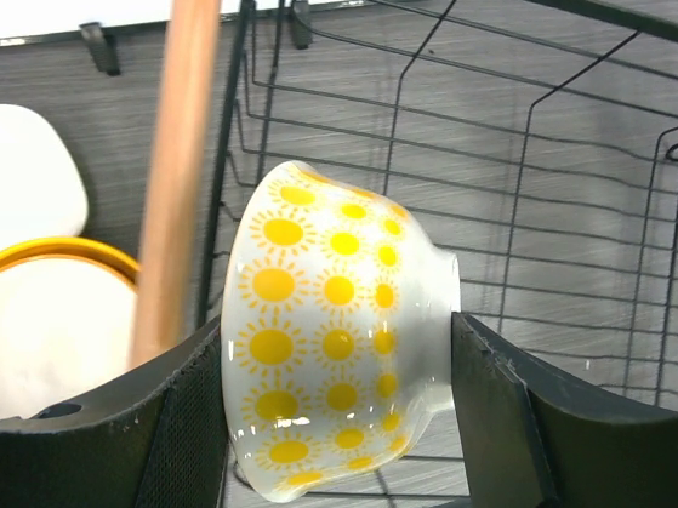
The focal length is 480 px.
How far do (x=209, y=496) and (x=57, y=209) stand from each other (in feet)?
0.935

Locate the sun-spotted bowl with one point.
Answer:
[323, 321]

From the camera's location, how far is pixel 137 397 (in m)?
0.084

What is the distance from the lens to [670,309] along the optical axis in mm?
451

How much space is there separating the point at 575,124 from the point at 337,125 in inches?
8.80

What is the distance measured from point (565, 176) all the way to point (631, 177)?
71mm

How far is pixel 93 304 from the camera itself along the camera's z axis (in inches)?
11.70

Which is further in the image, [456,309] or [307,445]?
[456,309]

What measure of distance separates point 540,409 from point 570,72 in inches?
17.44

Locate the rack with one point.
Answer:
(577, 11)

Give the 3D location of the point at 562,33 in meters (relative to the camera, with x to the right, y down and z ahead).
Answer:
(0.205, -0.203, 0.429)

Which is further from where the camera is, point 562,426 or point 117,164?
point 117,164

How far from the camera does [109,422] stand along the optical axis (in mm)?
67

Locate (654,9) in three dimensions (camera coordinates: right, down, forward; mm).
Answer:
(304, -237, 445)

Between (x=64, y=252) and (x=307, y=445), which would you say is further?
(x=64, y=252)

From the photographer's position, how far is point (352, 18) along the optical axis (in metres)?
0.396

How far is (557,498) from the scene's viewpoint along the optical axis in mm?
70

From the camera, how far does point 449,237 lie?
1.352 feet

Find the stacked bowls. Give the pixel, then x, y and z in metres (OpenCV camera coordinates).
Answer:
(44, 331), at (-0.182, 0.048, 0.299)

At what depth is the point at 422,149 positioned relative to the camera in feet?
1.336
